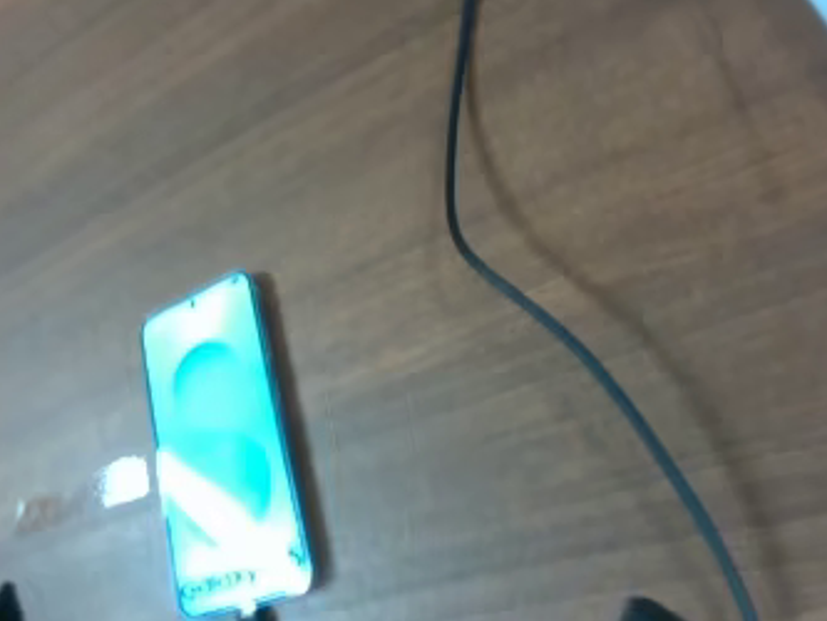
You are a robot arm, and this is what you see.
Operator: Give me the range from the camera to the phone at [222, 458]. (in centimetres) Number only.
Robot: 35.3
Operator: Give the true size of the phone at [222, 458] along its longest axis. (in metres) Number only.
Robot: 0.144
